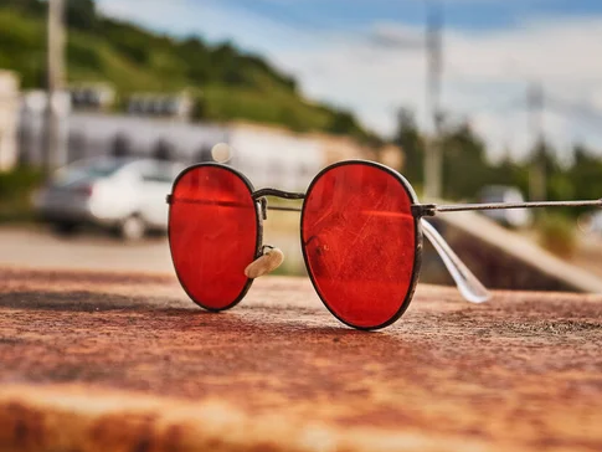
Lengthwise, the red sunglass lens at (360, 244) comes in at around 4.7 centimetres.
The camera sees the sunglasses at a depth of 44.4 centimetres.
